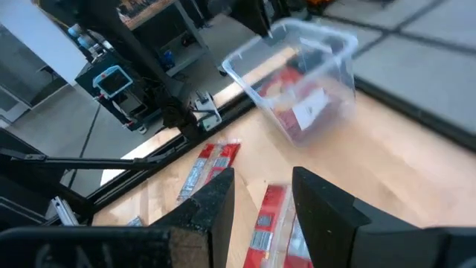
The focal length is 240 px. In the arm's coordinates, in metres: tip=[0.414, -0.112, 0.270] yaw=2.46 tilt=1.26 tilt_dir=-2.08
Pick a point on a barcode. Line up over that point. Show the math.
Barcode: pixel (262, 235)
Going straight down, the gripper lands: below the picture
Error right in the picture ≈ -0.108 m
Error up in the picture ≈ 0.109 m
Picture right, in the arm's axes = (cos(yaw), sin(yaw)) = (cos(2.46), sin(2.46)) = (-0.777, 0.630)
Picture up, in the arm's axes = (-sin(yaw), cos(yaw)) = (-0.630, -0.777)
Move = error right × picture right + error up × picture up = -0.108 × (-0.777, 0.630) + 0.109 × (-0.630, -0.777) = (0.015, -0.153) m
Target = tip + move = (0.414, -0.112) + (0.015, -0.153) = (0.429, -0.265) m
Length of the move = √(0.015² + (-0.153)²) = 0.154 m
Already lined up (within 0.02 m)? 0.154 ≥ 0.02, so no
